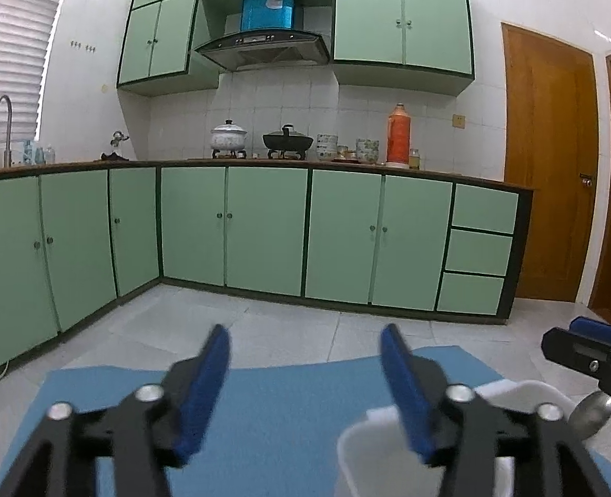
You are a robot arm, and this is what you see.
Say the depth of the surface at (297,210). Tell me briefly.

Around 1.69 meters.

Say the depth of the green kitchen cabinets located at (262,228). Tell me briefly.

Around 1.75 meters.

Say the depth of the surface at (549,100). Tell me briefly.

Around 1.68 meters.

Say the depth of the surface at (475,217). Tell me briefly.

Around 1.49 meters.

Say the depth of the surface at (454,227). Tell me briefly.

Around 1.53 meters.

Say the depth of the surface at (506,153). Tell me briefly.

Around 1.86 meters.

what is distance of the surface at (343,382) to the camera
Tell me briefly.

Close to 0.36 meters.

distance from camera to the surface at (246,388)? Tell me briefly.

Looks like 0.33 meters.

